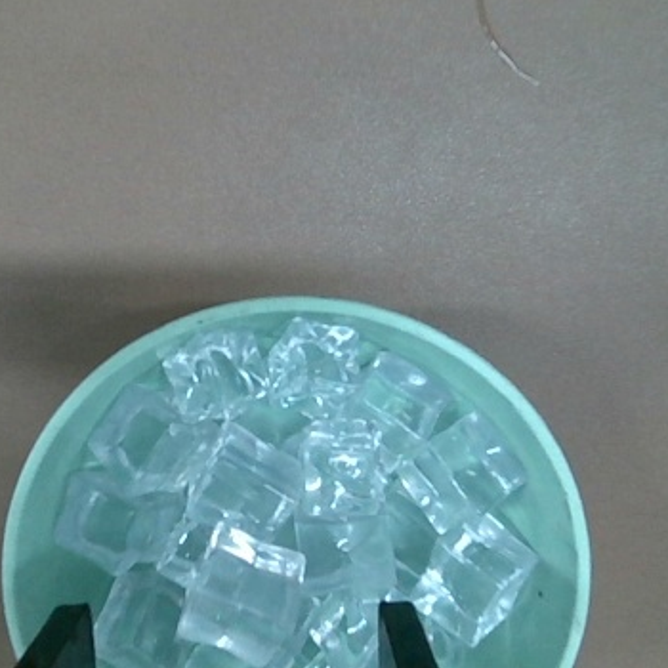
Prompt: What's the forward offset of the ice at pixel column 115, row 529 from the fingertips along the tool axis in metres? Digits only.
Response: 0.027

Prompt: how much do we shift the wrist sideways to center the fingers on the ice at pixel column 115, row 529
Measure in metres. Digits only. Use signs: + is left.
Response: 0.032

Prompt: Gripper-frame vertical error to the ice at pixel column 115, row 529 in metres? Digits only. Count up as positive.
Response: 0.015

